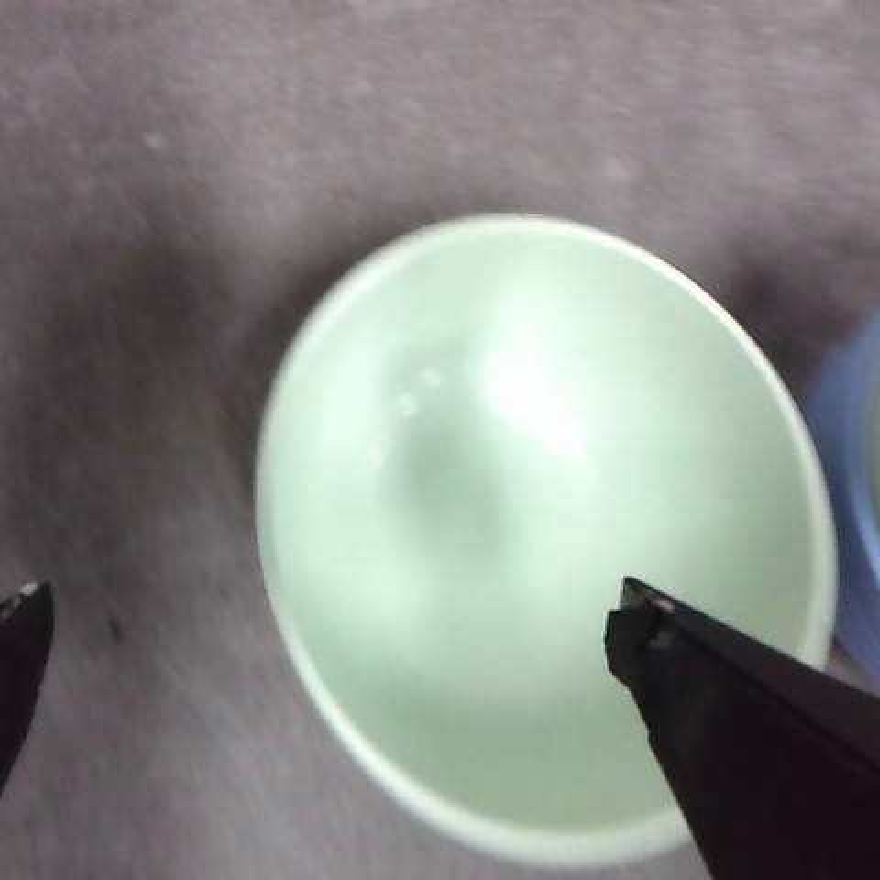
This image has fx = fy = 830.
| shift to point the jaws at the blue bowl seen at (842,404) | right by 5.3 in / up by 0.1 in |
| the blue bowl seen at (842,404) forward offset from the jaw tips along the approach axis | 3.9 in |
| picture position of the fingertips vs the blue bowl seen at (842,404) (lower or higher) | lower |
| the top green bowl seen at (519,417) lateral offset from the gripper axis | right by 2.1 in |
